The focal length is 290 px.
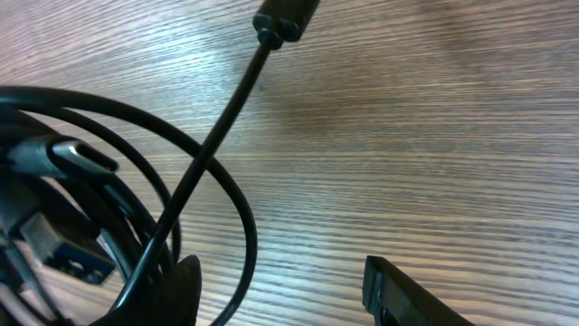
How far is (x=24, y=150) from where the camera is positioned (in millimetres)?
89

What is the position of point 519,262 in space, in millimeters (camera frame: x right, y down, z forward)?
(112, 48, 139)

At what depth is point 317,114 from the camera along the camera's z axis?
163mm

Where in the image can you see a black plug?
(285, 19)

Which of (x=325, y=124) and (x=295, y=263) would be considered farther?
(x=295, y=263)

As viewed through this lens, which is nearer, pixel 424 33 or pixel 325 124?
pixel 424 33

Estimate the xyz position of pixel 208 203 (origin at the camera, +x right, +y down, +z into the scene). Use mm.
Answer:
(-56, 30, 211)

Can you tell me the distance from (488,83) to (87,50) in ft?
0.88

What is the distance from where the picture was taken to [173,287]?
0.07m

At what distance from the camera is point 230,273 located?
0.22m

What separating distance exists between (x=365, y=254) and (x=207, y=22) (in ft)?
0.55

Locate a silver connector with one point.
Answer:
[68, 157]

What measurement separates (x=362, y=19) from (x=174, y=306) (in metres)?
0.14

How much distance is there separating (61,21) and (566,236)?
13.79 inches

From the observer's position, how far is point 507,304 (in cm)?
14.6

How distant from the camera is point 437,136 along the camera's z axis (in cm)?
14.1

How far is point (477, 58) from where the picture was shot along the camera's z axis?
12.8 centimetres

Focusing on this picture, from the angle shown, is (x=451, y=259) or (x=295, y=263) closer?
(x=451, y=259)

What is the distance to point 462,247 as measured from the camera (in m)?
0.15
